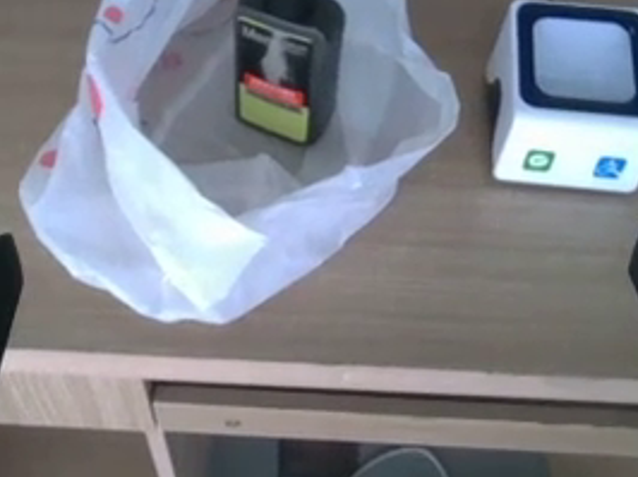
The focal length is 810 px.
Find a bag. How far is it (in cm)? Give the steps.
Pixel: (188, 212)
Edge pixels: (102, 5), (406, 171)
Size in pixels = √((406 − 102)² + (171 − 5)²) = 346 px
Real size ≈ 18.7 cm
Depth = focal length × real size ÷ size in pixels = 810 × 18.7 ÷ 346 = 43.8 cm
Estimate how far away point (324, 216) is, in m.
0.442
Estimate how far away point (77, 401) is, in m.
0.550
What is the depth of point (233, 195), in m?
0.510
